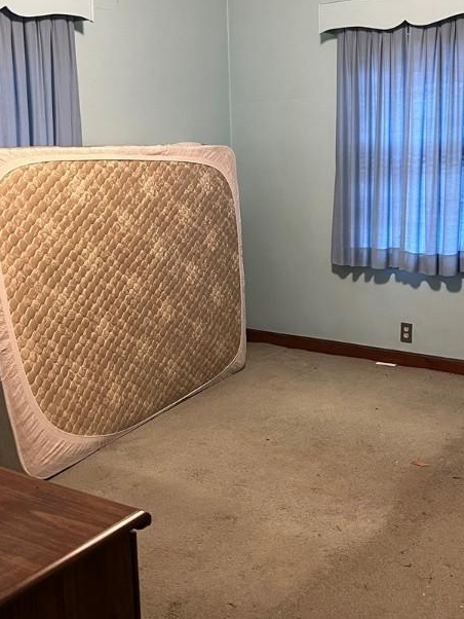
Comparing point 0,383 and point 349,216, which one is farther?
point 349,216

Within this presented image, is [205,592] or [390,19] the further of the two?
[390,19]

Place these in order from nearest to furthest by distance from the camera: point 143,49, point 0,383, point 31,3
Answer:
point 0,383
point 31,3
point 143,49

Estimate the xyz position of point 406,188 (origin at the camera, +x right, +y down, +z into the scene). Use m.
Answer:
(0.96, -0.66, 4.11)

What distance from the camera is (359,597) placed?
226cm

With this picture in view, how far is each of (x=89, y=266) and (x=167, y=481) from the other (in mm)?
955

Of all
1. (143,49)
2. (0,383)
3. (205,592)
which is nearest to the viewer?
(205,592)

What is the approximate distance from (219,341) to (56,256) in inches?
50.1

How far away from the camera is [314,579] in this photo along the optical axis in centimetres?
236

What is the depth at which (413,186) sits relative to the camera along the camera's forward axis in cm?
410

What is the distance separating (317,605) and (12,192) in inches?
71.6

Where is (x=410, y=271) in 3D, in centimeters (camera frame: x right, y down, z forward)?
(102, -21, 429)

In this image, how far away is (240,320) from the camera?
4.29 meters

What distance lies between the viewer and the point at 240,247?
4.23 m

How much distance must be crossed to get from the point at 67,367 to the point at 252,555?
1127 millimetres

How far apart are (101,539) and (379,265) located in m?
3.45

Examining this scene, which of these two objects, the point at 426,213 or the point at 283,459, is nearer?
the point at 283,459

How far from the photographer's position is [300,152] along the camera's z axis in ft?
15.1

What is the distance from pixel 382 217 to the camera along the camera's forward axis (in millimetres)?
4275

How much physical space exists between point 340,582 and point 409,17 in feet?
9.67

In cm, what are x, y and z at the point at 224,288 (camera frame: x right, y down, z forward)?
(-4, -12, 411)

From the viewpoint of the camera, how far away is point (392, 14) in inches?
158

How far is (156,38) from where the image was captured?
4.30 metres
